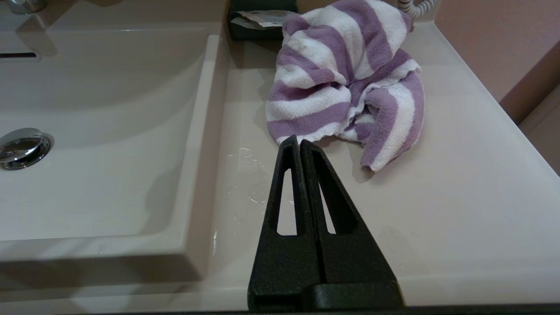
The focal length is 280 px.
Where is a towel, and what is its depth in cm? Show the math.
Location: (347, 91)
Endpoints: (276, 64), (424, 96)
Apparent size = √((424 - 276)² + (96 - 64)²) = 151 px
Physical size ≈ 16.6 cm
Depth = focal length × physical size / apparent size = 280 × 16.6 / 151 = 30.8 cm
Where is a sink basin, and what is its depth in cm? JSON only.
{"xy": [106, 207], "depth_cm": 31.8}
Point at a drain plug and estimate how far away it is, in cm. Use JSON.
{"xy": [26, 145], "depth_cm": 39.0}
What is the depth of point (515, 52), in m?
0.54
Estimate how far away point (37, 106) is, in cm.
43.5
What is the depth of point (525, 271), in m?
0.23
